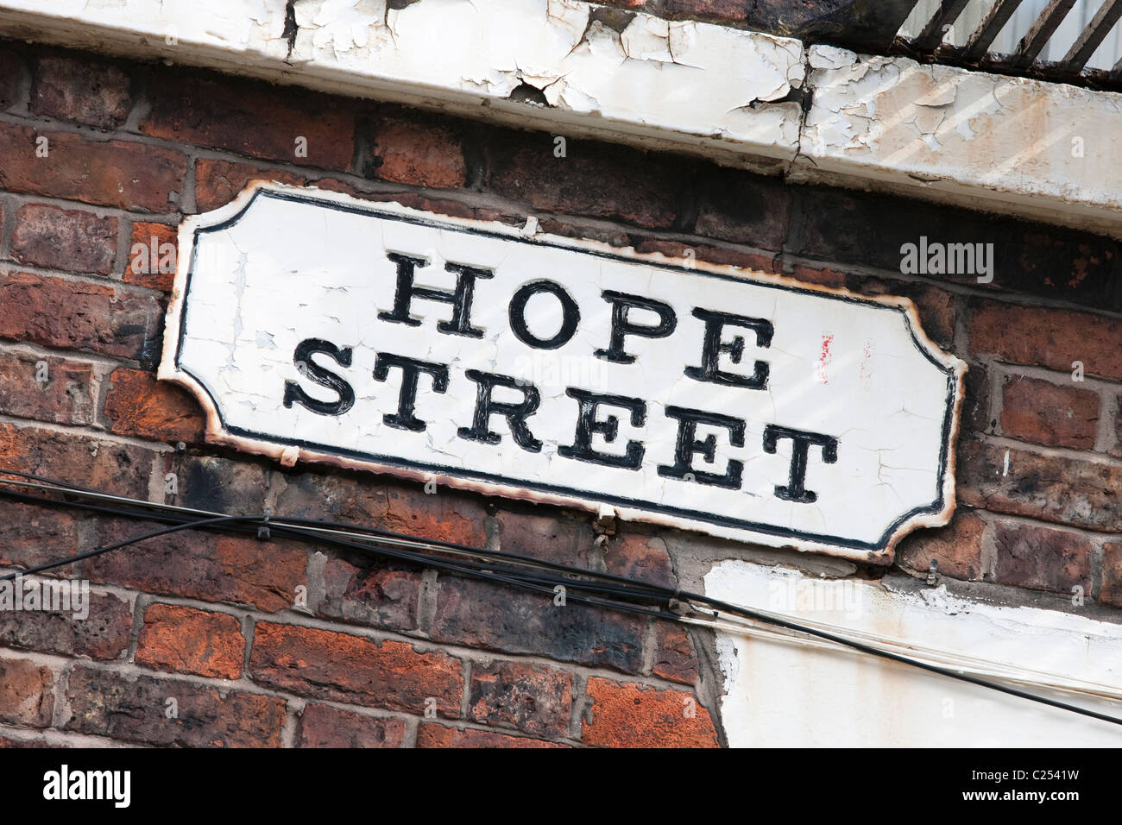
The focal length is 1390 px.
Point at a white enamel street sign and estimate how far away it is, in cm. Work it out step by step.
Pixel: (564, 369)
Opposite edges: (176, 297), (950, 448)
Size in pixels = sqrt((950 - 176)^2 + (448 - 297)^2) = 789 px
Real size ≈ 80.6 cm
Distance = focal length * real size / size in pixels = 1390 * 80.6 / 789 = 142.0 cm
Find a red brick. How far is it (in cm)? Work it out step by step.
Pixel: (202, 564)
Opposite edges: (85, 563), (305, 578)
Size in pixels = sqrt((305 - 85)^2 + (578 - 563)^2) = 221 px
Real size ≈ 22.2 cm
Distance = focal length * real size / size in pixels = 1390 * 22.2 / 221 = 139.6 cm
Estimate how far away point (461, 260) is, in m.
1.421
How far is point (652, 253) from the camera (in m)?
1.439
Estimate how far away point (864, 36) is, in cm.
139.8
